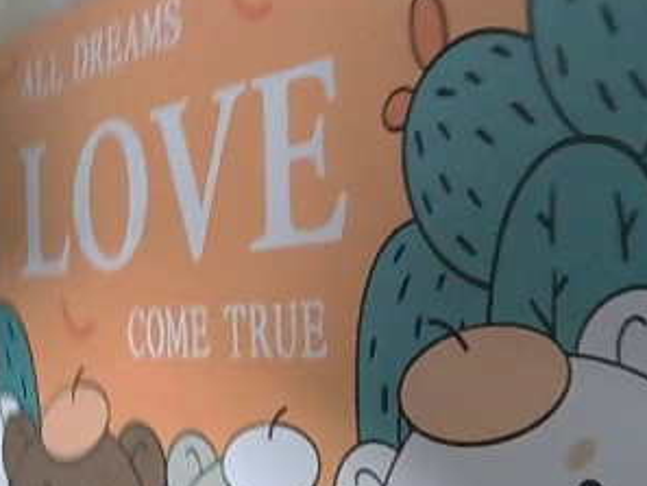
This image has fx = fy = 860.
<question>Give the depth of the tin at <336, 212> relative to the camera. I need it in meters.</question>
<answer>~0.108 meters.</answer>
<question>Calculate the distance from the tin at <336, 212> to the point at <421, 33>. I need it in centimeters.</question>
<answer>~2.4 centimeters.</answer>
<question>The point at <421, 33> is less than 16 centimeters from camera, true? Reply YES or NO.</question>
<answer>YES.</answer>
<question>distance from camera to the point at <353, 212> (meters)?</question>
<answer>~0.106 meters.</answer>
